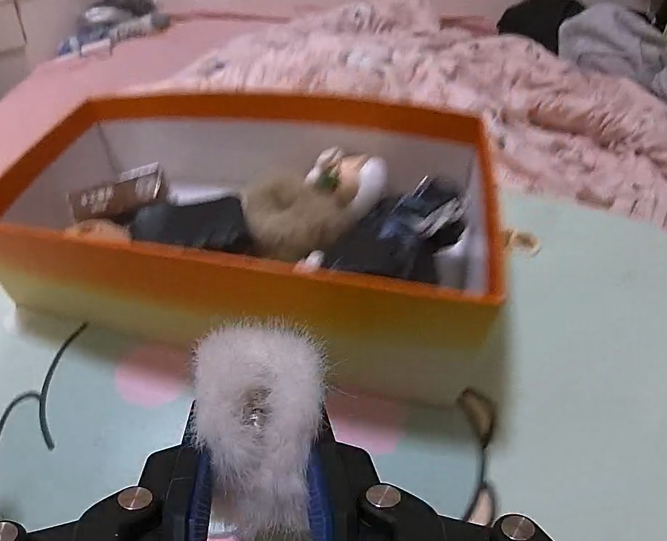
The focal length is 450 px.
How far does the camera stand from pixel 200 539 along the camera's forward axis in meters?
0.069

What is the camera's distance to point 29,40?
1.034 meters

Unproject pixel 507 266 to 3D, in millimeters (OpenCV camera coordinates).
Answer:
(96, -3, 231)

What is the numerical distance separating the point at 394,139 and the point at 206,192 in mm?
122

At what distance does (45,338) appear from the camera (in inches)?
7.55

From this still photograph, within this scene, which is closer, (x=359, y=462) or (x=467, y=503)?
(x=359, y=462)

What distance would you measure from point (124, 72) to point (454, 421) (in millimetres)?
1130

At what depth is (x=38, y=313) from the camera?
203 millimetres

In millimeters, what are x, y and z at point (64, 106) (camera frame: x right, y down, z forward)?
(-598, -392, 832)

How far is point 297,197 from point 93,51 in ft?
4.409

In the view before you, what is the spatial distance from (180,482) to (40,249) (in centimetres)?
13.0

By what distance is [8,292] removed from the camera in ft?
0.638

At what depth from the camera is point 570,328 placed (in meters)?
0.202

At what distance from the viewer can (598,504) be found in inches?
5.50

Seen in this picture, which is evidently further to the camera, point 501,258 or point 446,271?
point 446,271

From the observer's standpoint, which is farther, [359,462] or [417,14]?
[417,14]

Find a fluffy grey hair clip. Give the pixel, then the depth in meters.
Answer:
[258,428], 0.090 meters

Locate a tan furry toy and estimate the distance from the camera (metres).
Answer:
[293,220], 0.209 metres

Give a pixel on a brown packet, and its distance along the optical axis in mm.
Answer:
(116, 198), 217 mm

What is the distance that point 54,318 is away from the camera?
200 mm

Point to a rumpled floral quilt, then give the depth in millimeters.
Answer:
(458,61), 830 millimeters
